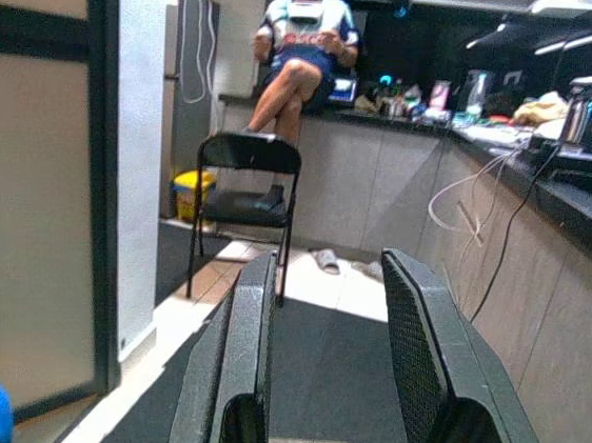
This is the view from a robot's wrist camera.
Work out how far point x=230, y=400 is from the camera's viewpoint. 6.7 cm
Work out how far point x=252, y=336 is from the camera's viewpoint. 7.6 cm
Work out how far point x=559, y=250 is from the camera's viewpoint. 72.2 cm
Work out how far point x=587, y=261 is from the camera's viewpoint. 63.8 cm
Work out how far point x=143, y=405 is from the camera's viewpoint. 116.4 cm
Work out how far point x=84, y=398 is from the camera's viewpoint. 114.8 cm
